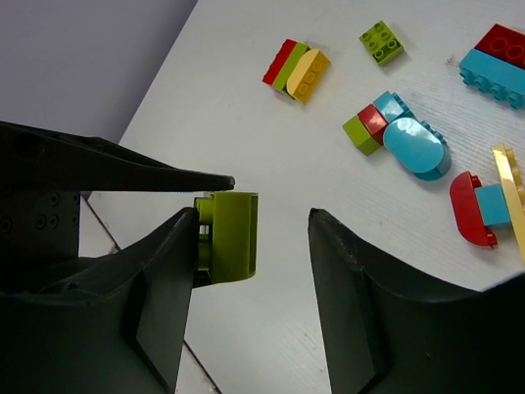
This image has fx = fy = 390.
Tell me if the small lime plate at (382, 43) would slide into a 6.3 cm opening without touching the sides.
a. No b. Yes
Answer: b.
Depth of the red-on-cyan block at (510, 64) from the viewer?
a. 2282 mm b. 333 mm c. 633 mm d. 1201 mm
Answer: b.
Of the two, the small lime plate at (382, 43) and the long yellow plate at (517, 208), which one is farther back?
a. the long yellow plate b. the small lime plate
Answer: b.
